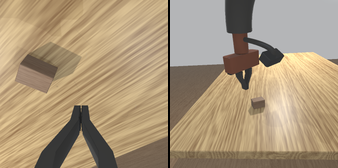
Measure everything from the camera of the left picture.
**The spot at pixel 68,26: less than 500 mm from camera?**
yes

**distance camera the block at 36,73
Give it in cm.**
23.6

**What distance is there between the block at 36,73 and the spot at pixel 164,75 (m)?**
0.206

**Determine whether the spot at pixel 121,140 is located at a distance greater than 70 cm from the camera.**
no

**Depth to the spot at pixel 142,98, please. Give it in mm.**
292

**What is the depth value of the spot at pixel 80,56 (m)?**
0.251

